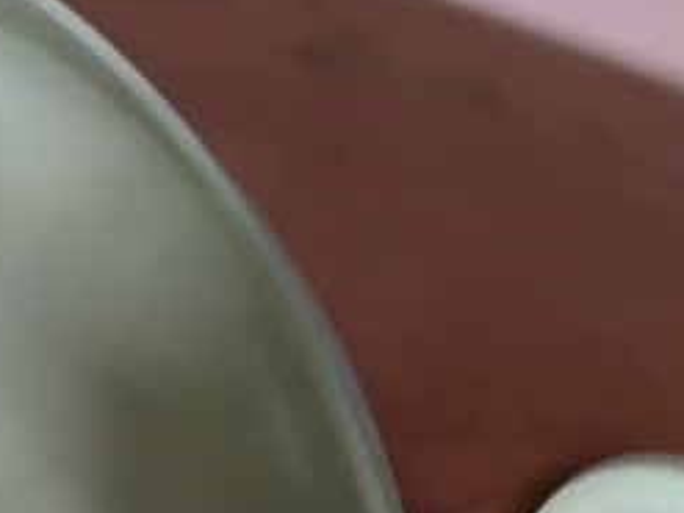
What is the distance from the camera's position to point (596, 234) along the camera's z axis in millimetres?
464

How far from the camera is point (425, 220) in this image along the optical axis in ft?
1.375

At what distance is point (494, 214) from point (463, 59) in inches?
4.44

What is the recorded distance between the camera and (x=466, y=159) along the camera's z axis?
18.04 inches

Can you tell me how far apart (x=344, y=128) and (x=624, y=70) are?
0.762 ft

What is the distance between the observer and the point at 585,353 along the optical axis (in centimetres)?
40.8

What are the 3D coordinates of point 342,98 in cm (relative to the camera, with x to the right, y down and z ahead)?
(0.1, -7.7, 45.0)

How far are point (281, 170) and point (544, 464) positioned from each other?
0.170m

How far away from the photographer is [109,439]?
12.1 centimetres

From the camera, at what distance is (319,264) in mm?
378

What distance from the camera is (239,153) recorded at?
0.401m

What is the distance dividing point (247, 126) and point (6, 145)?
0.288 meters

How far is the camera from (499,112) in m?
0.495

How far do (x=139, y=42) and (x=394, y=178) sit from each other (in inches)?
5.13

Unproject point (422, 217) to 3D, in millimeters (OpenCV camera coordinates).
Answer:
(38, -17, 420)

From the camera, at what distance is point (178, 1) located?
1.468ft

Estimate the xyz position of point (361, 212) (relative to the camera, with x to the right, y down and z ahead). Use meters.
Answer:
(0.010, -0.019, 0.408)
